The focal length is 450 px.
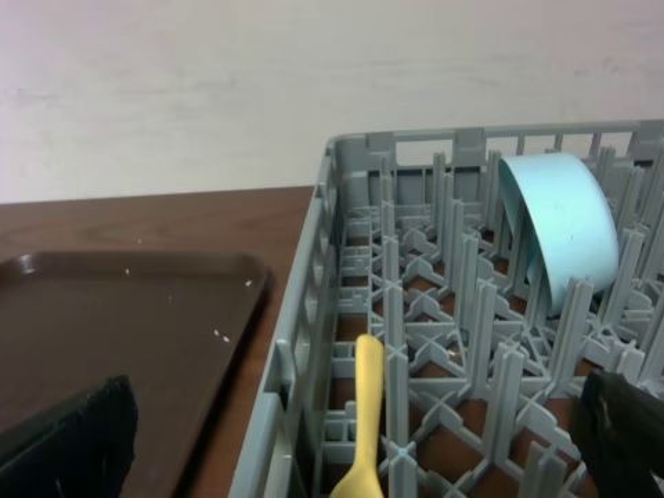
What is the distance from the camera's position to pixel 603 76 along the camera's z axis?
1.734ft

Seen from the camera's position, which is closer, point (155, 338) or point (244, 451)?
point (244, 451)

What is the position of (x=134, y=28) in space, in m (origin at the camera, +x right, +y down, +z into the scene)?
(-0.232, -0.260, 0.532)

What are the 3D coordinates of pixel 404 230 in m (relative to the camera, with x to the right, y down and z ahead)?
(0.077, -0.020, 0.474)

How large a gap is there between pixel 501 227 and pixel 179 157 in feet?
1.40

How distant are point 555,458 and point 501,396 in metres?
0.06

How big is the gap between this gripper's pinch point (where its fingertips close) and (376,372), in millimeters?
199

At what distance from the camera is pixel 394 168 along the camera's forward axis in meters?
0.49

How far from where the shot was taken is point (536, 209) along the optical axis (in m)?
0.28

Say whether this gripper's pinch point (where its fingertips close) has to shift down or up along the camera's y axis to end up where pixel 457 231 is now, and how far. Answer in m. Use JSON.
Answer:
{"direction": "up", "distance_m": 0.048}

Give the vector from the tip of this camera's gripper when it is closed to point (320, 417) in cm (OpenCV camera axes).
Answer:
(-1.0, 6.3, 16.7)

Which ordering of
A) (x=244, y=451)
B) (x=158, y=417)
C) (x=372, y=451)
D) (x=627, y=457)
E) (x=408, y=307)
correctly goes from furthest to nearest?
(x=408, y=307)
(x=158, y=417)
(x=372, y=451)
(x=244, y=451)
(x=627, y=457)

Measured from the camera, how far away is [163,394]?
0.32 m

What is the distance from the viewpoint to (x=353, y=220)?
49.3cm

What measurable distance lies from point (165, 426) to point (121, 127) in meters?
0.44

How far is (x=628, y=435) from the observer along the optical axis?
0.07 metres

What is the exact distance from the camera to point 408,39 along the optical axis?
52.0 cm

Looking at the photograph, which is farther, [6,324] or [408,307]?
[6,324]

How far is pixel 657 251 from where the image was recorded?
0.34 m

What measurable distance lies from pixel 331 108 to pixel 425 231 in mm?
216

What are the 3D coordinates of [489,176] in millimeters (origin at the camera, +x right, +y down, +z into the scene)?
(163, -75, 459)

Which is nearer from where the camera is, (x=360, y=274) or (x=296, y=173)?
(x=360, y=274)

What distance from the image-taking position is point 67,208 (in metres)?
0.63

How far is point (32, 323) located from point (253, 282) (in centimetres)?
19.6

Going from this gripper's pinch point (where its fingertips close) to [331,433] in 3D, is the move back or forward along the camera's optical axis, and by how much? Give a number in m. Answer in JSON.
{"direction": "forward", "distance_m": 0.173}

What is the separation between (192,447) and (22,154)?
1.782 feet

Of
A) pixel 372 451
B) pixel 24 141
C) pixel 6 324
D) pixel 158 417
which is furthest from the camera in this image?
pixel 24 141
